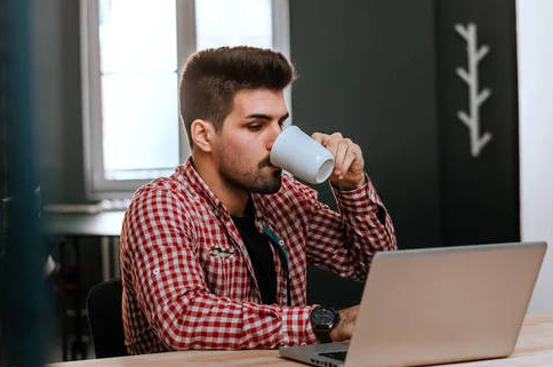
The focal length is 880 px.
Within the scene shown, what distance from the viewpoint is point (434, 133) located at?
377 cm

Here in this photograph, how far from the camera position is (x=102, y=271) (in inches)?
138

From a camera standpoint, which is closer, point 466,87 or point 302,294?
point 302,294

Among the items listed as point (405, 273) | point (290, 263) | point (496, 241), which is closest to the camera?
point (405, 273)

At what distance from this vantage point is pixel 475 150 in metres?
3.60

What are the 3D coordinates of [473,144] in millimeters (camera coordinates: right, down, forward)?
(803, -158, 3598)

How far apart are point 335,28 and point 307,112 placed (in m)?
0.37

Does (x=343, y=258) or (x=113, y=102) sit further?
(x=113, y=102)

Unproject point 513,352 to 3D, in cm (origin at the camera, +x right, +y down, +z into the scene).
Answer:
(33, 24, 123)

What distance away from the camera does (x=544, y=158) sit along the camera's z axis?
3282 millimetres

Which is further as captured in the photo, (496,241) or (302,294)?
(496,241)

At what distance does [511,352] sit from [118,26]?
9.54ft

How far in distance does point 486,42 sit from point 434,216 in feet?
2.54

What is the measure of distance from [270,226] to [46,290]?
1678 mm

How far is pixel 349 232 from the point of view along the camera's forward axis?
204 cm

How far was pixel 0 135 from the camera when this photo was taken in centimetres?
27

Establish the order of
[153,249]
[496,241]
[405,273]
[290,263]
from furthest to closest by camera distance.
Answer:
[496,241]
[290,263]
[153,249]
[405,273]

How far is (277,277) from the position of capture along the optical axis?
1842 millimetres

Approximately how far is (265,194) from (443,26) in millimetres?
2084

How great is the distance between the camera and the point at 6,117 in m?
0.26

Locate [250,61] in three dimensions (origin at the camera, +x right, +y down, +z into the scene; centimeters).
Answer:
(-5, -26, 185)

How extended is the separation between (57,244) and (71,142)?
3cm

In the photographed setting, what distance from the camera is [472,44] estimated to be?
11.7 feet
